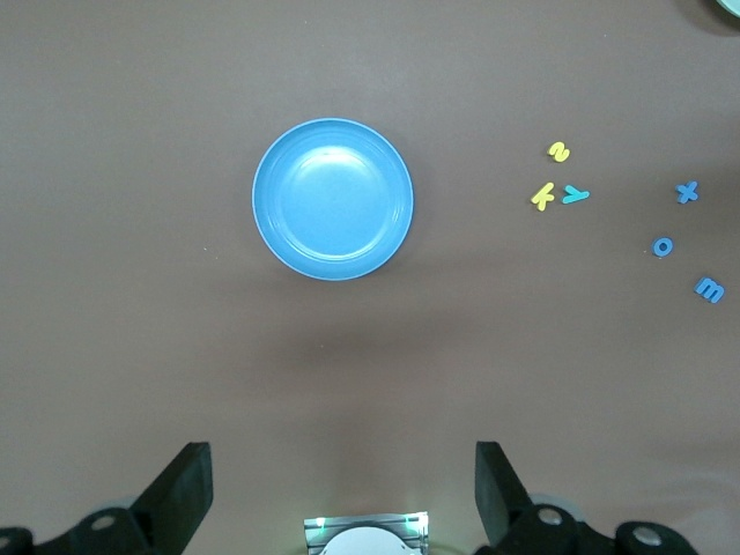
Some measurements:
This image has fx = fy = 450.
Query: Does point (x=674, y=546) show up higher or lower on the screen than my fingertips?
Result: lower
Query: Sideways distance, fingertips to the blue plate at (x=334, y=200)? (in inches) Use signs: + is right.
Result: -1.6
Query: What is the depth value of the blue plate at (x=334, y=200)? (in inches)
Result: 22.4
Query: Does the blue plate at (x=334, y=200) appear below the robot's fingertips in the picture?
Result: no
